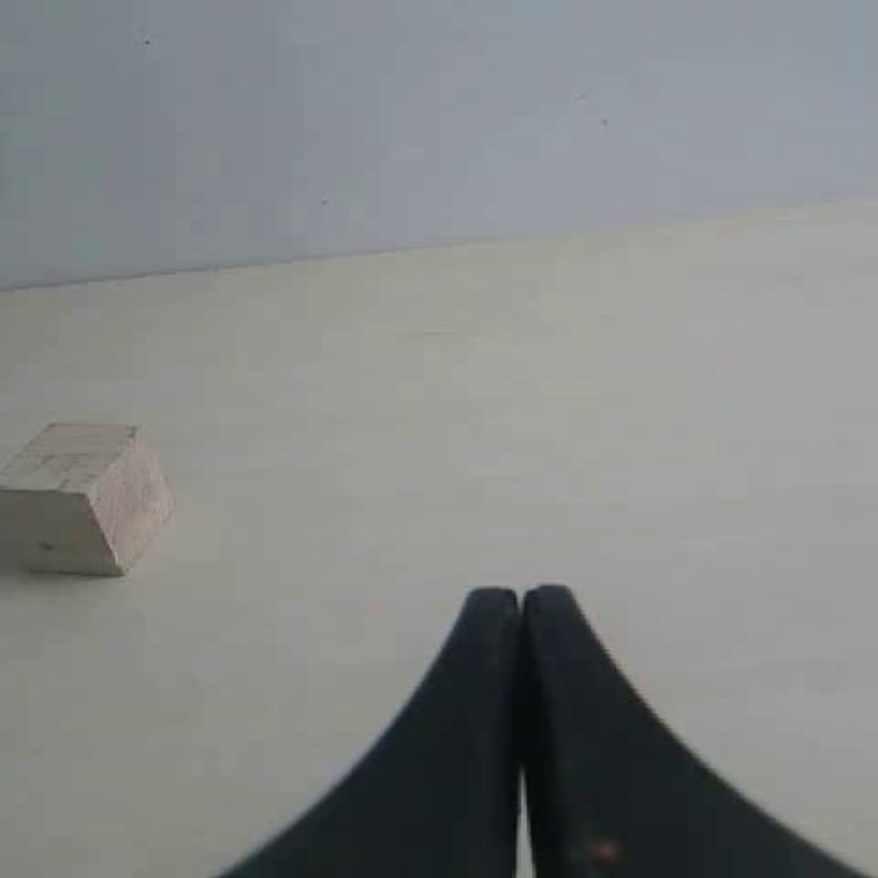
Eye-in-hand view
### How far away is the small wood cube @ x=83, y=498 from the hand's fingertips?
The distance from the fingertips to the small wood cube @ x=83, y=498 is 0.317m.

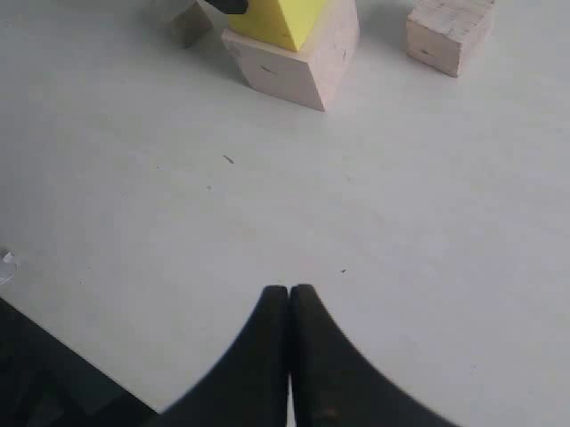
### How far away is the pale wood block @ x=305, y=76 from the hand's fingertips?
The distance from the fingertips to the pale wood block @ x=305, y=76 is 0.265m.

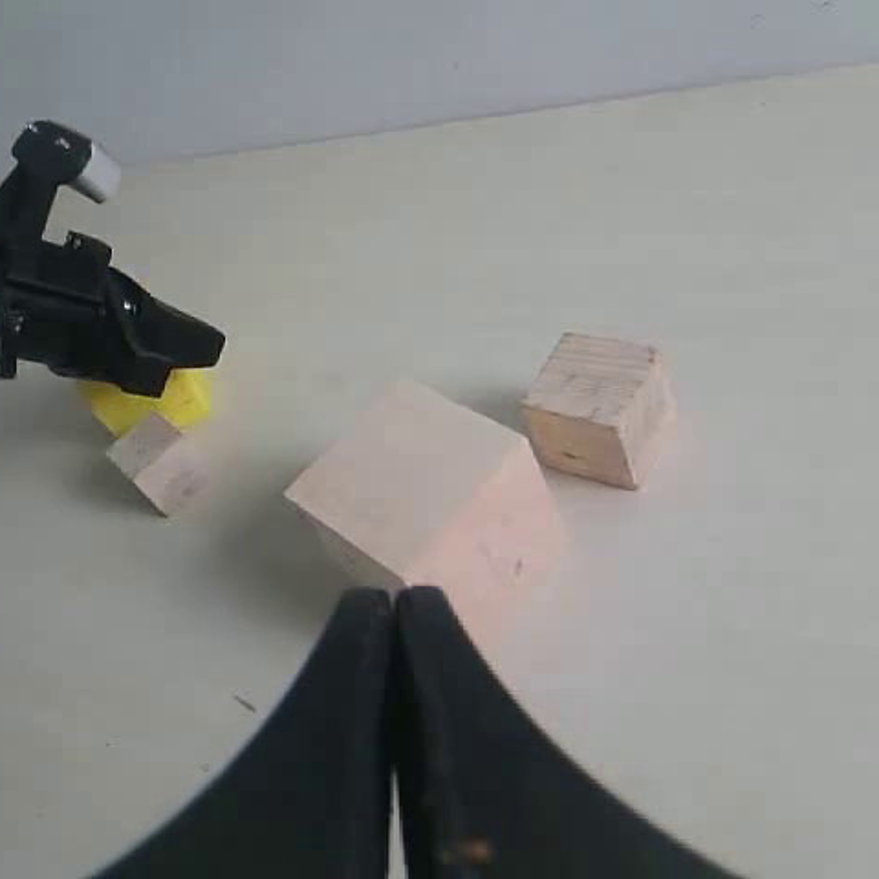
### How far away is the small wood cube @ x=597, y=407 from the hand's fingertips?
The distance from the fingertips to the small wood cube @ x=597, y=407 is 0.301m.

